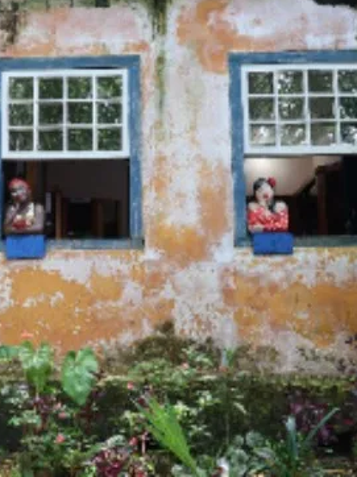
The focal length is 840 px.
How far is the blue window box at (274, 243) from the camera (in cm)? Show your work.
Opposite edges: (251, 243), (293, 243)
Physical size ≈ 35.9 cm
Size in the image = 293 − 251 = 42 px
Depth = focal length × physical size ÷ size in the image = 840 × 35.9 ÷ 42 = 718.0 cm
